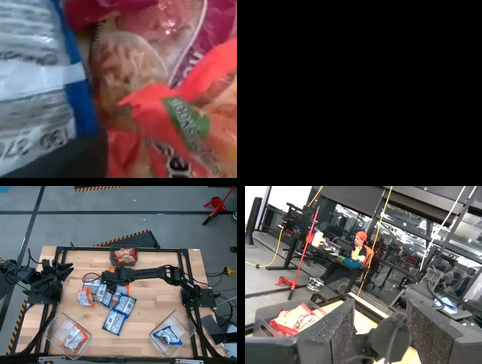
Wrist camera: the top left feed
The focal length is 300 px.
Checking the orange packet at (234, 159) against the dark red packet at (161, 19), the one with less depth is the orange packet.
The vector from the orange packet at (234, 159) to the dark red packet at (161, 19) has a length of 7.0 centimetres.
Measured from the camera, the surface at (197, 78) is 11.0 centimetres away.
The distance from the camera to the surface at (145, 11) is 14.0 centimetres.
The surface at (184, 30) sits 13.2 centimetres from the camera.
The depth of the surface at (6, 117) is 11.0 centimetres.
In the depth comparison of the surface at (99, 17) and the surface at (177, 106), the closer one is the surface at (177, 106).
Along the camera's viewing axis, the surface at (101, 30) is 14.7 centimetres out.
